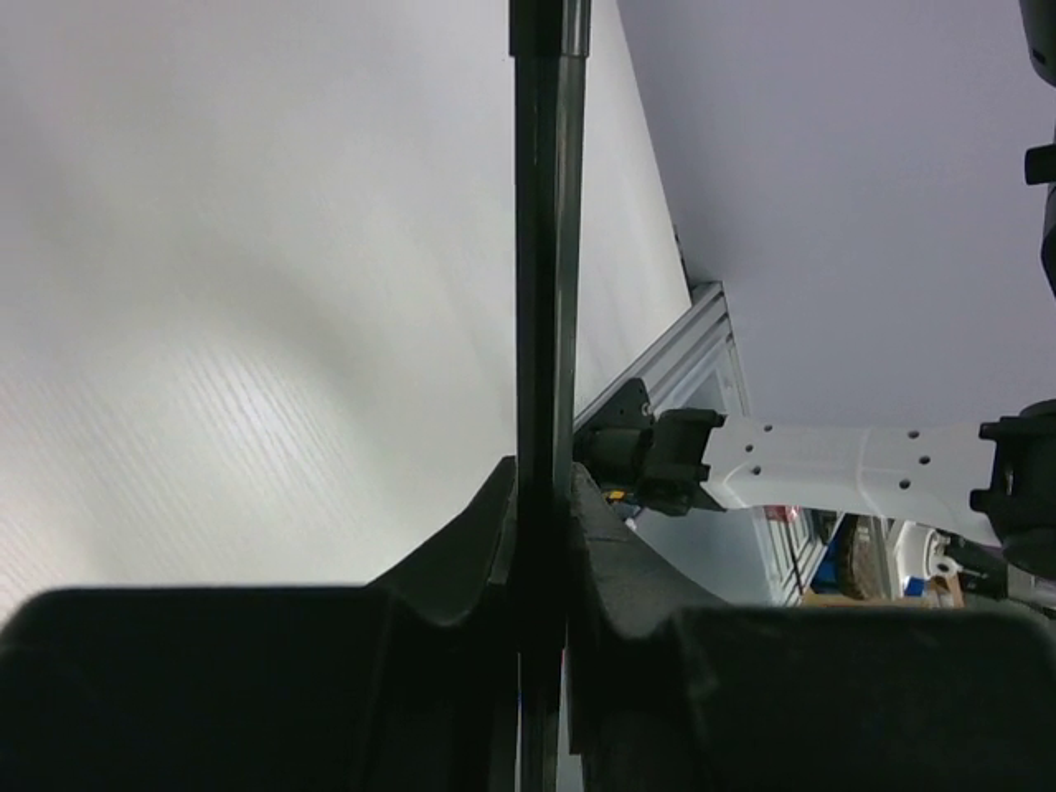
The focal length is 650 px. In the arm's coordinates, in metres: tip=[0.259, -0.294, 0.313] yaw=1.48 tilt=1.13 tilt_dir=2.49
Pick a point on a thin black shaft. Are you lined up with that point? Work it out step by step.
Thin black shaft: pixel (548, 28)
Spot straight below the gripper: (143, 433)
Gap right in the image ~ -0.049 m, after correcting for the viewing angle (in raw pixels, the point is right of the landing spot)
Gap up in the image ~ 0.066 m
Image right, in the arm's axes = (cos(yaw), sin(yaw)) = (cos(1.48), sin(1.48)) = (0.091, 0.996)
Image up, in the arm's axes = (-sin(yaw), cos(yaw)) = (-0.996, 0.091)
Move = gap right * image right + gap up * image up = -0.049 * (0.091, 0.996) + 0.066 * (-0.996, 0.091) = (-0.070, -0.043) m
Goal = tip + move = (0.259, -0.294) + (-0.070, -0.043) = (0.189, -0.337) m
Length of the move = sqrt((-0.070)**2 + (-0.043)**2) = 0.082 m
Lined up (within 0.02 m)? 0.082 >= 0.02, so no
